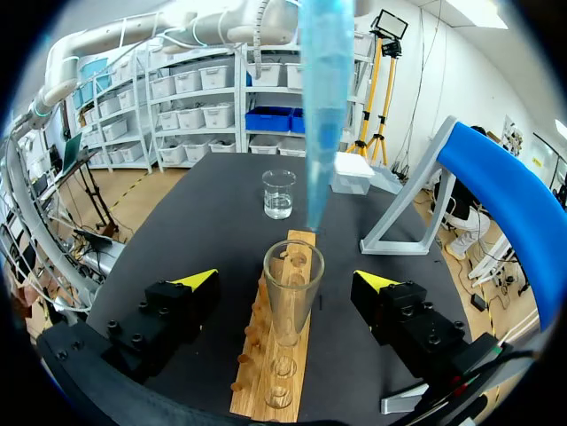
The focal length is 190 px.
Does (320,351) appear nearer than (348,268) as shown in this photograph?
Yes

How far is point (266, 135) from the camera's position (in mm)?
2001

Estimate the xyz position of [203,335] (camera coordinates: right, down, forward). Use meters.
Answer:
(-0.113, 0.173, 0.189)

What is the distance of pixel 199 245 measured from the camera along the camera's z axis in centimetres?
31.3

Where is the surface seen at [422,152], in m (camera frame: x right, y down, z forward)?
(1.921, -0.785, 2.075)

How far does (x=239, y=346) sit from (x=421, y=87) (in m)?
2.787

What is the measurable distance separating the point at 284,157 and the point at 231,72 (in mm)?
1574

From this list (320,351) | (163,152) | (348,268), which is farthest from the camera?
(163,152)

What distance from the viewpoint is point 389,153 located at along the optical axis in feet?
7.145

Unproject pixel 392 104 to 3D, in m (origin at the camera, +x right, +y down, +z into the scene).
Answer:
(1.291, -1.259, 1.767)

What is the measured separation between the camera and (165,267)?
0.864 feet

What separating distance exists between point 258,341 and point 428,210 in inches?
91.12

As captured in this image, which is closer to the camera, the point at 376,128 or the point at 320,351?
the point at 320,351

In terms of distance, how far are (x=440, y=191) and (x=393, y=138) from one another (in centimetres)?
229.6

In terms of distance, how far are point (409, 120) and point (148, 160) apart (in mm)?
3481

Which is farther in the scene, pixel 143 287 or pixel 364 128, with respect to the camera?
pixel 364 128

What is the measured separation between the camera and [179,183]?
1.550 ft

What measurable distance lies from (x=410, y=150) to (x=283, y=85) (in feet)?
6.130

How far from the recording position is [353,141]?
170.3 centimetres

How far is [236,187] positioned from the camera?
467 millimetres

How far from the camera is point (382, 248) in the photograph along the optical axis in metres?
0.314

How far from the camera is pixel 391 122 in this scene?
6.276 feet

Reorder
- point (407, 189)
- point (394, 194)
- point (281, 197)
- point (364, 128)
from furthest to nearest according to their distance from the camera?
point (364, 128)
point (394, 194)
point (281, 197)
point (407, 189)
